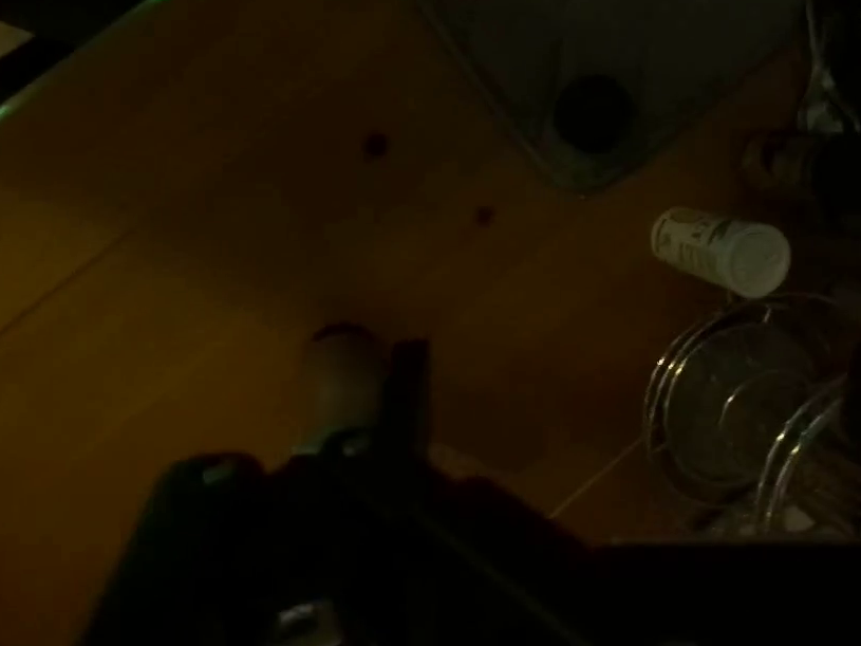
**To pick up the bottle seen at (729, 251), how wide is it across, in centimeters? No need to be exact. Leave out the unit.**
4

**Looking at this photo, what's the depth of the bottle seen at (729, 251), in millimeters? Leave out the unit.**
425

